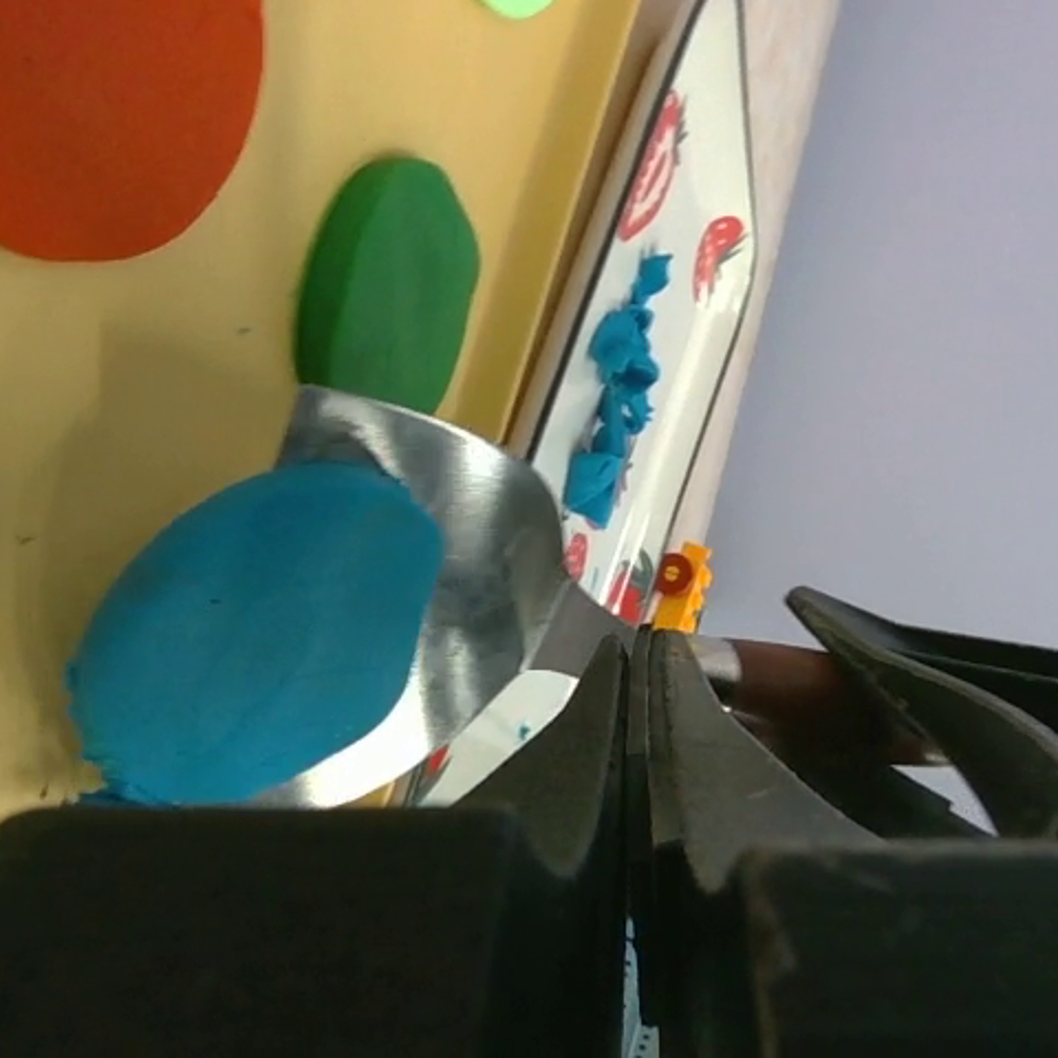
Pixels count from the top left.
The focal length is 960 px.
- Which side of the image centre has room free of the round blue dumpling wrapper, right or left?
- right
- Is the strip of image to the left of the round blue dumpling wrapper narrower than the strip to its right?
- yes
